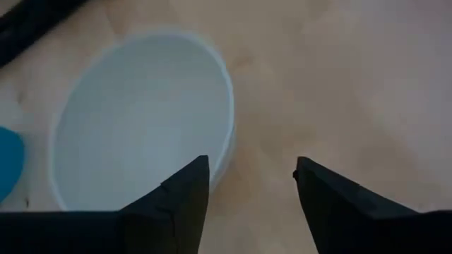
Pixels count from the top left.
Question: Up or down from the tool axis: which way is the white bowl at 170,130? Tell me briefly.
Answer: It's down in the gripper's frame.

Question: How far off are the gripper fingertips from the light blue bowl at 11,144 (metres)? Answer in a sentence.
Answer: Measured from the fingertips, the light blue bowl at 11,144 is 0.333m away.

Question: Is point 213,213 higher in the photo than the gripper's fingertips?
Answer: No.

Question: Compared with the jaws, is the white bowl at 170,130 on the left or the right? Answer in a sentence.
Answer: To line up with the white bowl at 170,130, the gripper must shift left.

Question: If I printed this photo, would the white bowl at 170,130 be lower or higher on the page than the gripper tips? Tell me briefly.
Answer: The white bowl at 170,130 is higher in the photo.

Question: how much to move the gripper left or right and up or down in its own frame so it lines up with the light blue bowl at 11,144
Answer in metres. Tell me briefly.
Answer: Go 0.282m to the left and 0.064m down.

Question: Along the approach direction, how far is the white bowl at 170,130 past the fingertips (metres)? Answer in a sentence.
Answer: To be level with the white bowl at 170,130, the gripper must still advance 0.109m.

